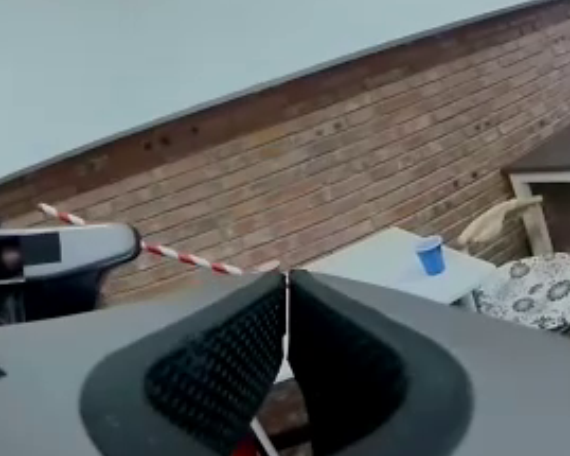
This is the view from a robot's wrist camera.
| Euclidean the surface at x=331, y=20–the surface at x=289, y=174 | 63.7 cm |
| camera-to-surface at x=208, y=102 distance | 105.3 cm |
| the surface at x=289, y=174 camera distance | 124.8 cm |
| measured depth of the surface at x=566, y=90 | 131.4 cm |
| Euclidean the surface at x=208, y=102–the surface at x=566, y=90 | 189.3 cm |
